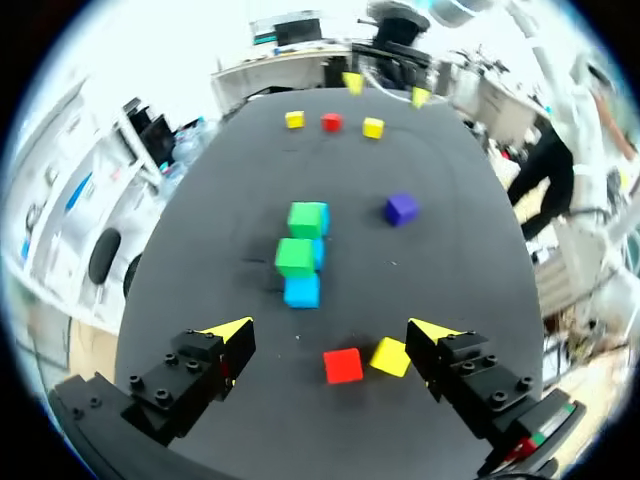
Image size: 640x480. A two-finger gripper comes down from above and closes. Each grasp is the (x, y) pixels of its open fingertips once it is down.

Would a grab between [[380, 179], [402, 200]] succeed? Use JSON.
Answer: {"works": false, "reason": "finger_hits_object"}

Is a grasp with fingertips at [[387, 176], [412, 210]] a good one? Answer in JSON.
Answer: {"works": false, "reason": "finger_hits_object"}

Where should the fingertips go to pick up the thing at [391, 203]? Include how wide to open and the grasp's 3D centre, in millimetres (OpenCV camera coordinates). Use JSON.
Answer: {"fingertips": [[389, 194], [416, 234]], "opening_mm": 74, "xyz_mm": [98, -43, 270]}

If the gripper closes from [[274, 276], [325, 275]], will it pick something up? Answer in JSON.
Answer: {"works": true}

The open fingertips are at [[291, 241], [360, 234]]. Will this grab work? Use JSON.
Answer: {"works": false, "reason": "slips"}

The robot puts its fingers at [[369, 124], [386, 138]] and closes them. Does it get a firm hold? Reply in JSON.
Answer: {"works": true}

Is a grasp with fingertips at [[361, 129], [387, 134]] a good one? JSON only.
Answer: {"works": true}

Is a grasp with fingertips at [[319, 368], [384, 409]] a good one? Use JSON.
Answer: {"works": false, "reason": "slips"}

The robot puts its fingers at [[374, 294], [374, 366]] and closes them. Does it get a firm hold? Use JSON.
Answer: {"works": false, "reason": "misses"}

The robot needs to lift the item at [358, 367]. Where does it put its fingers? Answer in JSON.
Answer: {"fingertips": [[317, 368], [369, 359]]}

